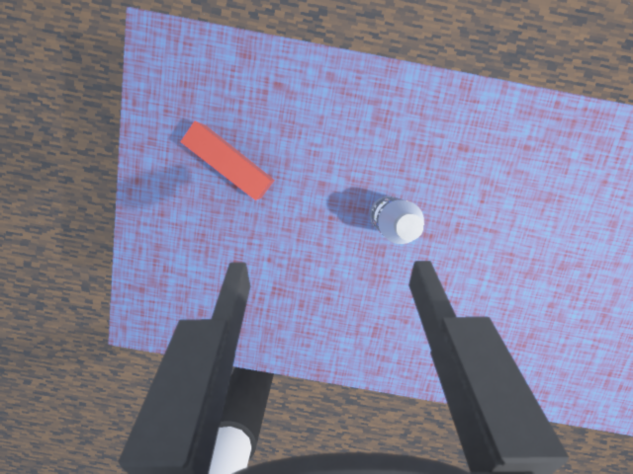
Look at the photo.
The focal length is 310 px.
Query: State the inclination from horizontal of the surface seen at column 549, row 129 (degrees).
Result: 0°
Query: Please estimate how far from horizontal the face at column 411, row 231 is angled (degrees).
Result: 0°
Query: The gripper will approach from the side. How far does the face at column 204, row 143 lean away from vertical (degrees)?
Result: 90°
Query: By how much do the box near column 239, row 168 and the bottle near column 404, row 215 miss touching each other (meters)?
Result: 0.146 m
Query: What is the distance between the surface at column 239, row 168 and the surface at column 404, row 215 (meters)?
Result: 0.219 m
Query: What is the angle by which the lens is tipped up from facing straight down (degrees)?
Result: 11°
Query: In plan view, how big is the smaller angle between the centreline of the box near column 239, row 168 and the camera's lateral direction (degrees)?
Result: 39°
